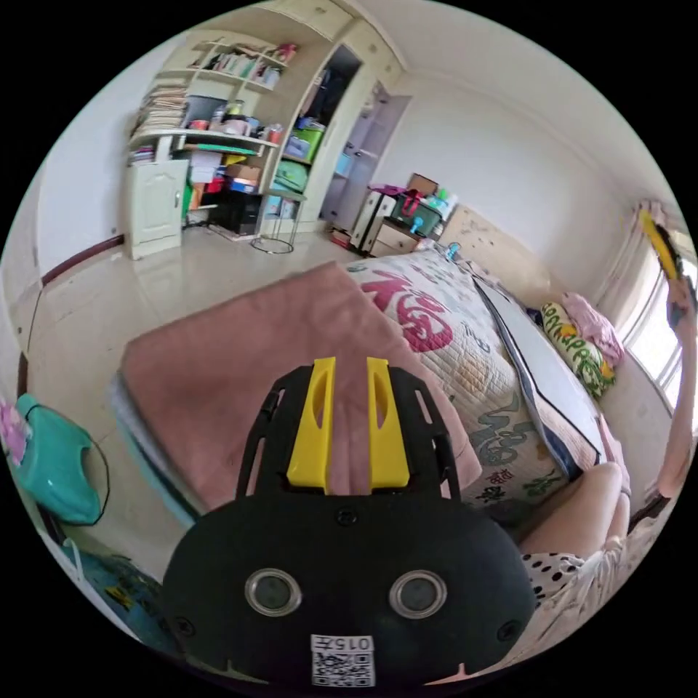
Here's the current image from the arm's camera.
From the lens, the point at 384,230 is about 240 cm away.
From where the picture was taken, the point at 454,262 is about 222 cm away.
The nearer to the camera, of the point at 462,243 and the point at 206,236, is the point at 206,236.
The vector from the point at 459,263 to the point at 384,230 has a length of 106 cm.
